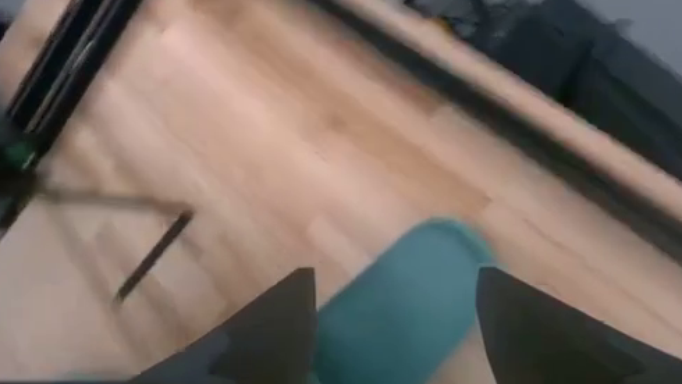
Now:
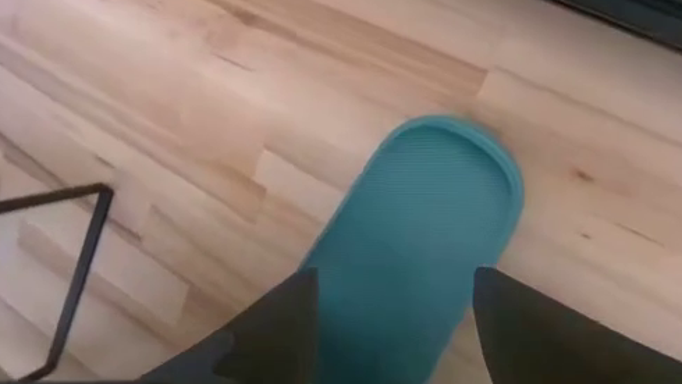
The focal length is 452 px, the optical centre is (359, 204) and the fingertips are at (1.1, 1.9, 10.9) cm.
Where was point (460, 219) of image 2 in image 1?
[451, 294]
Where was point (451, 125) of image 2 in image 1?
[460, 228]
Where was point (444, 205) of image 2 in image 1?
[442, 281]
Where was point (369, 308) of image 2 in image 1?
[370, 346]
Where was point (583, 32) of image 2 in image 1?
[563, 194]
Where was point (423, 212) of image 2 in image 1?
[426, 283]
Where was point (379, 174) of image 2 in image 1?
[399, 251]
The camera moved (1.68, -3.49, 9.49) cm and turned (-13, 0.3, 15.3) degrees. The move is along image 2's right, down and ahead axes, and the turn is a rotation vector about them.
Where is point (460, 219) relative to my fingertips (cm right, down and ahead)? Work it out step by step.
Same point in image 1: (451, 294)
Lens distortion: small
Without the rotation = (451, 294) rotated by (13, -0.3, -15.3) degrees = (454, 165)
Disparity in y = 165 − 219 = -54 px
Pixels from centre = 165 − 204 = -39 px
Depth = (focal length × move down − pixels from centre × move ahead) / disparity = (452 × (-3.49) − (-39) × 9.49) / (-54) = (-1577.48 − (-370.11)) / (-54) = -1207.37 / (-54) = 22.4 cm
Right of the camera = (x − centre x) × depth / focal length = (460 − 359) × 22.4 / 452 = 5.0 cm
Down from the camera = (y − centre y) × depth / focal length = (219 − 204) × 22.4 / 452 = 0.7 cm
Offset = (right, down, depth) − fingertips = (5.0, 0.7, 22.4) − (1.1, 1.9, 10.9) = (3.9, -1.2, 11.5) cm
Between the fingers? no
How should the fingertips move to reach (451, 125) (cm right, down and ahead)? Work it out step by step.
Same point in image 1: (460, 228)
Lens distortion: small
Without the rotation = (460, 228) rotated by (13, -0.3, -15.3) degrees = (449, 98)
Disparity in y = 98 − 125 = -27 px
Pixels from centre = 98 − 204 = -106 px
Depth = (focal length × move down − pixels from centre × move ahead) / disparity = (452 × (-3.49) − (-106) × 9.49) / (-27) = (-1577.48 − (-1005.94)) / (-27) = -571.54 / (-27) = 21.2 cm
Right of the camera = (x − centre x) × depth / focal length = (451 − 359) × 21.2 / 452 = 4.3 cm
Down from the camera = (y − centre y) × depth / focal length = (125 − 204) × 21.2 / 452 = -3.7 cm
Offset = (right, down, depth) − fingertips = (4.3, -3.7, 21.2) − (1.1, 1.9, 10.9) = (3.2, -5.6, 10.3) cm
Between the fingers? no
